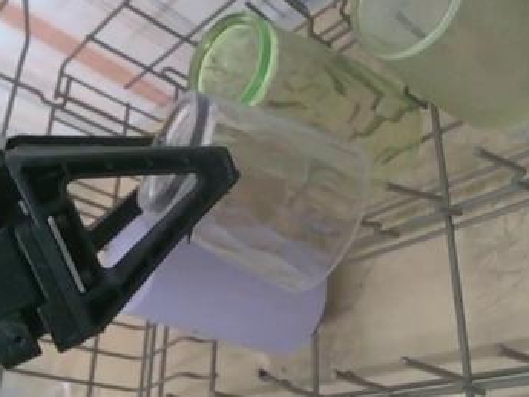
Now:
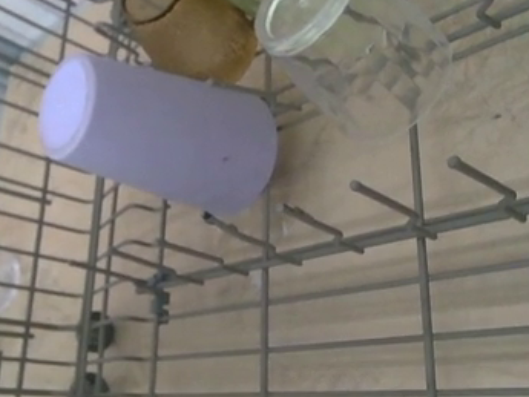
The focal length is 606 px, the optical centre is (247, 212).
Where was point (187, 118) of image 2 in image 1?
[242, 274]
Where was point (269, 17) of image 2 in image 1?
hidden
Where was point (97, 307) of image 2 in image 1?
out of view
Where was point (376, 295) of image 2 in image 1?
out of view
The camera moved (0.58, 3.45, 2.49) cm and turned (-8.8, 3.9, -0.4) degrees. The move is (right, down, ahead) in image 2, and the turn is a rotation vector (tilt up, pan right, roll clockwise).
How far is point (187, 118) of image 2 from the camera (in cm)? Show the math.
Match in image 1: (242, 274)
Lens distortion: small
Without the rotation = (242, 274) rotated by (8.8, -3.9, 0.4) degrees = (201, 181)
Parallax in y = 181 - 118 = 63 px
Pixels from centre = 181 - 212 = -31 px
Depth = (focal length * move down - pixels from centre * move ahead) / parallax = (606 * 3.45 - (-31) * 2.49) / 63 = (2090.7 - (-77.19)) / 63 = 2167.89 / 63 = 34.4 cm
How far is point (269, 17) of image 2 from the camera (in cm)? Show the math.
Match in image 1: hidden, so can't triangulate
Estimated depth ~ 29.7 cm
